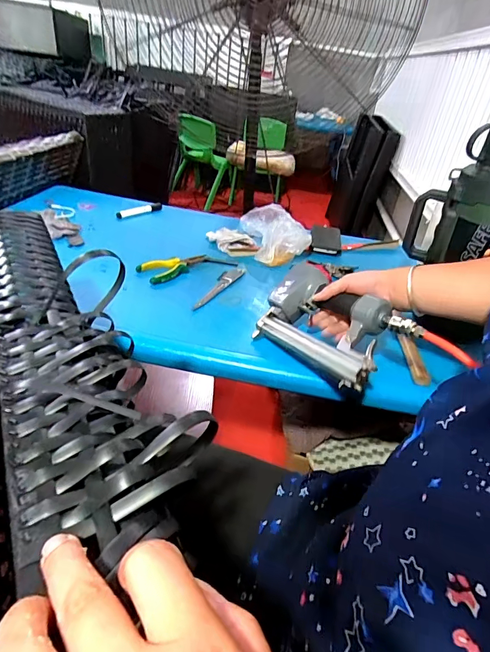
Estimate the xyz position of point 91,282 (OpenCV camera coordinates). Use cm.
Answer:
(-29.2, -8.7, 74.2)

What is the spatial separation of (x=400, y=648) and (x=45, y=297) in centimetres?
34.2

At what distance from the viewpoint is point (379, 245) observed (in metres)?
0.988

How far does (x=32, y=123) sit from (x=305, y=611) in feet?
4.939

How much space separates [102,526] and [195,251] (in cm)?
77.0

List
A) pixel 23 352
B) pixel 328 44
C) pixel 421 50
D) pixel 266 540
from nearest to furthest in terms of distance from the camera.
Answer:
pixel 23 352
pixel 266 540
pixel 328 44
pixel 421 50

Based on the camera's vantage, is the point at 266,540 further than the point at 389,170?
No

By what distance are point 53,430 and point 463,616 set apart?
0.230 meters

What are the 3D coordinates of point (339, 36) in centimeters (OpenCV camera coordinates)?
(25.7, -78.6, 96.2)

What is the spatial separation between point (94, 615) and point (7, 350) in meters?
0.209

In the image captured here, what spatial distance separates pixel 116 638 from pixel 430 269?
50.7cm

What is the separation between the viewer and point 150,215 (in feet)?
3.359

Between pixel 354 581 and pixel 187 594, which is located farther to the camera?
pixel 354 581

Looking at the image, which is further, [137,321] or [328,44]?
[328,44]

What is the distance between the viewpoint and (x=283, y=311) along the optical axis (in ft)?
2.032

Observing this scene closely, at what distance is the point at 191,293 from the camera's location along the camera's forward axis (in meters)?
0.741

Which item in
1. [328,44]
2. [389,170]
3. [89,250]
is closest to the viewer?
[89,250]

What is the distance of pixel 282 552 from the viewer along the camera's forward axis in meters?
0.347

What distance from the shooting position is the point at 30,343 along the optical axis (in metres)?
0.296

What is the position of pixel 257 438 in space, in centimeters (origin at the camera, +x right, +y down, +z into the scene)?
(4.3, 33.4, 115.0)

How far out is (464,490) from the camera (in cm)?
18.6

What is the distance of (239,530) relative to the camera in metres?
0.376

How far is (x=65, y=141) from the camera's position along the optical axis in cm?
109.1
